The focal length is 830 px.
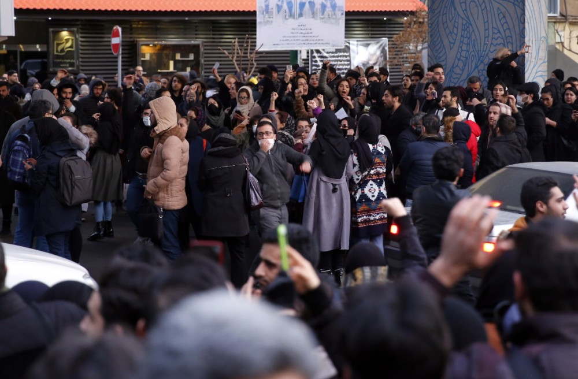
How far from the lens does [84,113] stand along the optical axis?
13102 mm

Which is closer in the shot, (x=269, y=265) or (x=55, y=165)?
(x=269, y=265)

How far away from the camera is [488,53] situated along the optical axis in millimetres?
16453

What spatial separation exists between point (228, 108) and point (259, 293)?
975cm

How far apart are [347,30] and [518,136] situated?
64.5 ft

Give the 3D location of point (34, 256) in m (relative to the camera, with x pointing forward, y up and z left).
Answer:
(6.19, -0.50, 1.90)

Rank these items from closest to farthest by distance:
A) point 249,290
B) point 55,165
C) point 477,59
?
point 249,290
point 55,165
point 477,59

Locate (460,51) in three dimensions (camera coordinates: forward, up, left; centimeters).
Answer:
(1683, 282, -349)

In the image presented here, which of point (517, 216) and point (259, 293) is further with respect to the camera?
point (517, 216)

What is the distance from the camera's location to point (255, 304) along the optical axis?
1540mm

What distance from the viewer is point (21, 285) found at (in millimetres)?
3707

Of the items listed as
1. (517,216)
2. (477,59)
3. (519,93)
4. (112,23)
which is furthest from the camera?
(112,23)

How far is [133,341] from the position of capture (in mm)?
1847

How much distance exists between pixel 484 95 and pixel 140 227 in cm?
716

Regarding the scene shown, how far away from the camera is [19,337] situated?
2.97m

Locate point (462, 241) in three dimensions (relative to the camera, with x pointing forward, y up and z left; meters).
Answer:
(2.54, -0.16, -0.53)

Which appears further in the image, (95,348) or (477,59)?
(477,59)

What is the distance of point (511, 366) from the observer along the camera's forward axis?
220 cm

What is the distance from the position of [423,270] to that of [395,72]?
2776cm

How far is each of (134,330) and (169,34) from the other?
87.4ft

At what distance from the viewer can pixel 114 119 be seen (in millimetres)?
11031

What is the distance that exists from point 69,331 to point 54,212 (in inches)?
254

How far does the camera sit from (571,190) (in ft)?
22.3
